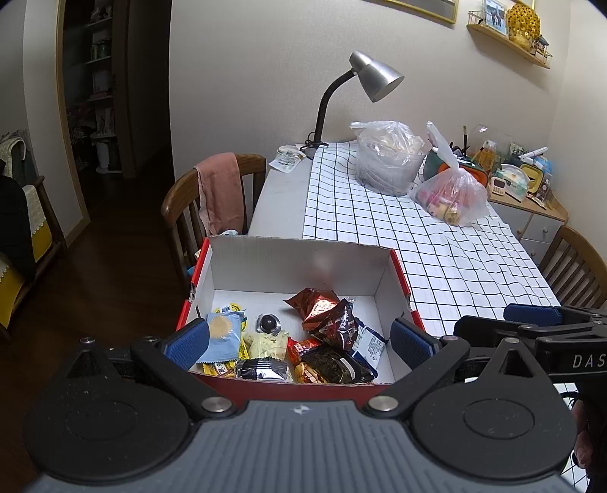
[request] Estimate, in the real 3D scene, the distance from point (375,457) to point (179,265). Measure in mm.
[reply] Looks like 774 mm.
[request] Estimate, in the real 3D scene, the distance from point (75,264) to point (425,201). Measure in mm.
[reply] Looks like 1915 mm.
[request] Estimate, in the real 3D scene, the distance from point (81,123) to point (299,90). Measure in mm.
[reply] Looks like 3013 mm.
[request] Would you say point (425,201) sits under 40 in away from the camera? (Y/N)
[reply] Y.
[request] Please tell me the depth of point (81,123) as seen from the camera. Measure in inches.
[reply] I'd say 91.0 in.
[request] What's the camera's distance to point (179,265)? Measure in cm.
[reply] I'd estimate 73.5 cm.
